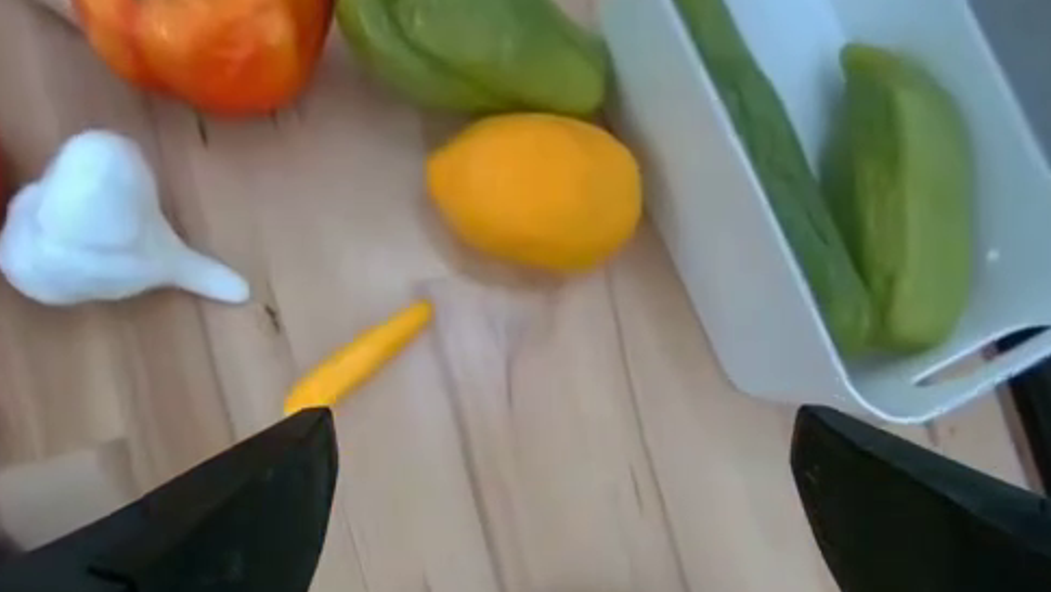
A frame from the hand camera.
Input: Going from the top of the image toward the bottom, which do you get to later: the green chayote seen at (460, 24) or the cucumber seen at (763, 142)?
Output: the cucumber
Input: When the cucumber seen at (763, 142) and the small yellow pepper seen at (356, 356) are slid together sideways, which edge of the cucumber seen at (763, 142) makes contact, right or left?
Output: left
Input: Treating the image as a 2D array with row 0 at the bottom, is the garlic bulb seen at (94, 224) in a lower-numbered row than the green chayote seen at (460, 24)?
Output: yes
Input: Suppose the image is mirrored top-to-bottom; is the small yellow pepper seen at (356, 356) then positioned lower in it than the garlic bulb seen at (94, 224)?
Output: no
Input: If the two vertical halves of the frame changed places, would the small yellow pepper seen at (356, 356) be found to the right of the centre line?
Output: yes
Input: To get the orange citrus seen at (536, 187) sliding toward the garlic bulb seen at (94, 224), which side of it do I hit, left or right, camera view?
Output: right
